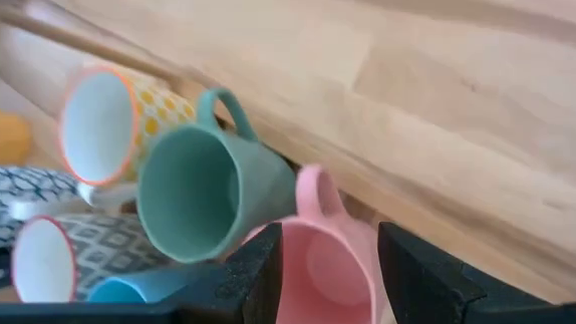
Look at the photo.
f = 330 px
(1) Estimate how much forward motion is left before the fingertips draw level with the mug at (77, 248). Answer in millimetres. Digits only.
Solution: 118
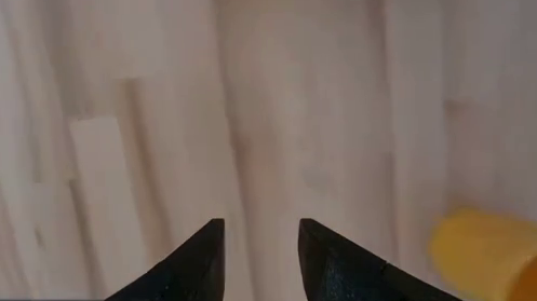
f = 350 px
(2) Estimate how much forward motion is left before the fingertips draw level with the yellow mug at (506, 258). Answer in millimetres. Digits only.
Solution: 100
